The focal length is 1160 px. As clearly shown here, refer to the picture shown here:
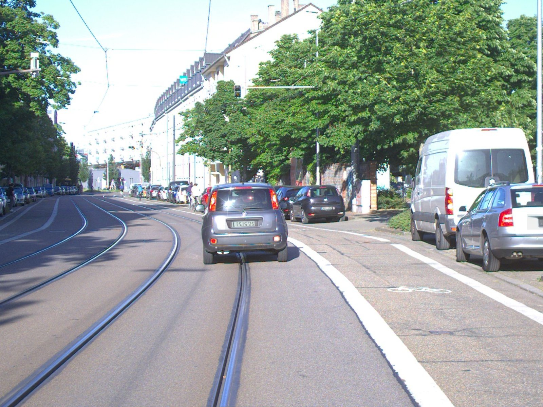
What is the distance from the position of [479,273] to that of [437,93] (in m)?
13.5

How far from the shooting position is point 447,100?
105 ft

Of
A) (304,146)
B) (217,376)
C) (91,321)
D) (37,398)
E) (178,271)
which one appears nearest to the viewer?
(37,398)

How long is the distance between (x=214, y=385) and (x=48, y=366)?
1717 mm

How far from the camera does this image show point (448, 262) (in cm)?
2162

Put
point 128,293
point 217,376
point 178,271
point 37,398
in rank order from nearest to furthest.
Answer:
point 37,398
point 217,376
point 128,293
point 178,271

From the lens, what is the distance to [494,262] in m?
19.3

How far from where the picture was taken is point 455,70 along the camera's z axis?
105 ft

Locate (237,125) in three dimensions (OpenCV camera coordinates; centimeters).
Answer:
(-210, -484, 7230)

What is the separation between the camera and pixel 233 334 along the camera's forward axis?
38.9 feet

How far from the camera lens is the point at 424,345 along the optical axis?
35.8 feet

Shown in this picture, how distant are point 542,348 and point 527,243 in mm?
7873

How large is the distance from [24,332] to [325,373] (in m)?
3.96

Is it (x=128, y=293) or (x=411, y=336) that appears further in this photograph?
(x=128, y=293)

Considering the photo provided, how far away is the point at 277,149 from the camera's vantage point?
75.2 m

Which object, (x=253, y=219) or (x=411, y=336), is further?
(x=253, y=219)

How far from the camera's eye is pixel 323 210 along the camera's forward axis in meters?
44.9

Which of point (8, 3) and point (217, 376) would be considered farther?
point (8, 3)

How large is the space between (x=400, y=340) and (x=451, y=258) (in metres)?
11.6

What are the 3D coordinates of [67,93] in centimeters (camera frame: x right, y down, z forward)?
(-955, -509, 5438)

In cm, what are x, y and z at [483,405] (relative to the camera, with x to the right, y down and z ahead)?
(146, 138, 801)

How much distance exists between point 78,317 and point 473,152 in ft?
42.9

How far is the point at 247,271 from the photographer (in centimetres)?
2011
